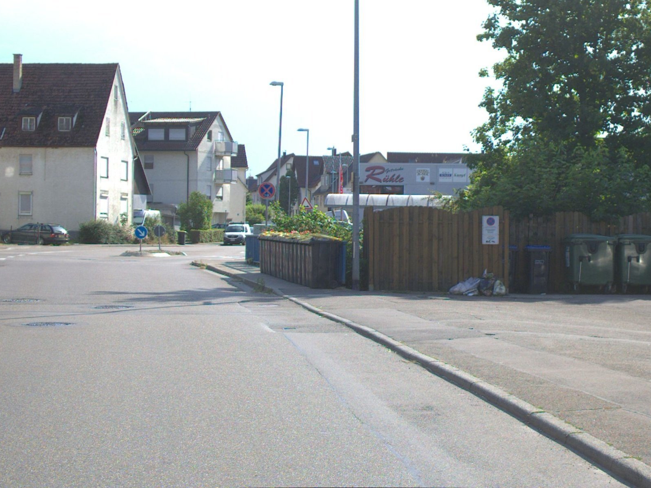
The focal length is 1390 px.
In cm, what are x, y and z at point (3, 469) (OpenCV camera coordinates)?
(-211, 147, 917)

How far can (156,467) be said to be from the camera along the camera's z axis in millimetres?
9185

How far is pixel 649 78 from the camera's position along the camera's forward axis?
136 feet

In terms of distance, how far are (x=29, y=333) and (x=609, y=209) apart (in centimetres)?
1606

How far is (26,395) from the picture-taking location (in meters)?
12.9

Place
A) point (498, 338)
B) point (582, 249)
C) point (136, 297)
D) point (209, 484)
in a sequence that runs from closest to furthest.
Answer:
point (209, 484)
point (498, 338)
point (136, 297)
point (582, 249)

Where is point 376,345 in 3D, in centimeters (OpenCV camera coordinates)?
(66, 129, 1783)

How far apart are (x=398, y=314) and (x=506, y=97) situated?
73.5 feet

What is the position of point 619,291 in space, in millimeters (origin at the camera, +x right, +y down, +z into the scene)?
(6534, 1049, 30871)

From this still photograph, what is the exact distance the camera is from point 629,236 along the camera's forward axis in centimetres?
3056

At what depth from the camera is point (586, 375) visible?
13477mm

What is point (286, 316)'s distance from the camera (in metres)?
23.0

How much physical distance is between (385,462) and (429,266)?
66.8 feet

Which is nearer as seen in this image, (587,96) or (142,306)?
(142,306)

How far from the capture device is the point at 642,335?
19.3 metres

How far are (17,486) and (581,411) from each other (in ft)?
15.3

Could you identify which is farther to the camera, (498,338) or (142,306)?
(142,306)

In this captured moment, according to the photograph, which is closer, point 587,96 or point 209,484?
point 209,484

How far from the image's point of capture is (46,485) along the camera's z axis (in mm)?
8543

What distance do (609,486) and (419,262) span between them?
829 inches

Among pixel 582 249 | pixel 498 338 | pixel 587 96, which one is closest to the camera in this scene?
pixel 498 338

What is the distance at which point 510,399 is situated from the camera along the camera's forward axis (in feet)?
39.5

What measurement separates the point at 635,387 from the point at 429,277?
17.2 metres
